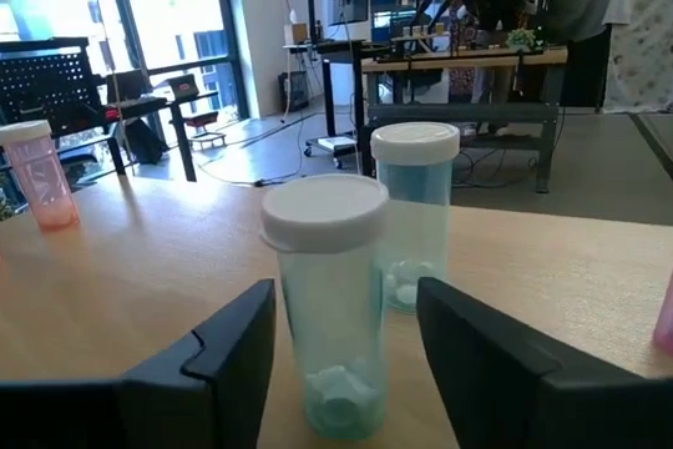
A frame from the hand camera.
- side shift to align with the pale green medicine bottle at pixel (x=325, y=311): 8 mm to the left
